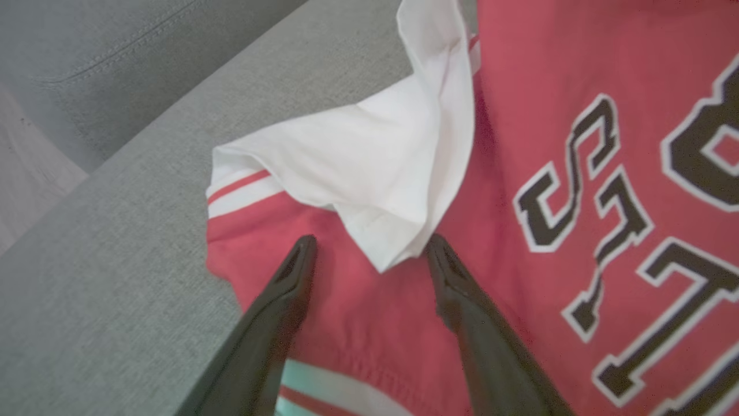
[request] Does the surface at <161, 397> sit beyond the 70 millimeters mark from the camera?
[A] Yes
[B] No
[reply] A
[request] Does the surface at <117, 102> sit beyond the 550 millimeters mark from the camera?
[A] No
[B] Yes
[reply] A
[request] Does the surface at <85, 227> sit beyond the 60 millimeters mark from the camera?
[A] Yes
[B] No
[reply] A
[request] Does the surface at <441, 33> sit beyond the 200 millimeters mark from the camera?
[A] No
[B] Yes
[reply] A
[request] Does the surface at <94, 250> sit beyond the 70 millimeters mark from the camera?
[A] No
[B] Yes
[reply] B
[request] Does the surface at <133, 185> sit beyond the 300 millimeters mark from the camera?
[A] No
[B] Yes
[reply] A
